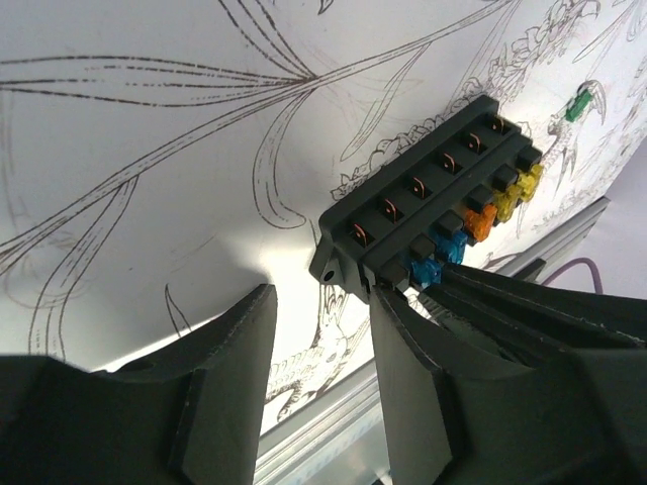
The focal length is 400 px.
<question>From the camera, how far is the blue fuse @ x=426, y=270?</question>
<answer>14.8 cm</answer>
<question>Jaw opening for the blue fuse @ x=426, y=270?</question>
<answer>1.0 cm</answer>
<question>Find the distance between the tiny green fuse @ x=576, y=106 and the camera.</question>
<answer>24.4 cm</answer>
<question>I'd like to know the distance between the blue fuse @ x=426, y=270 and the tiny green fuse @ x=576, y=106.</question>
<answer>18.0 cm</answer>
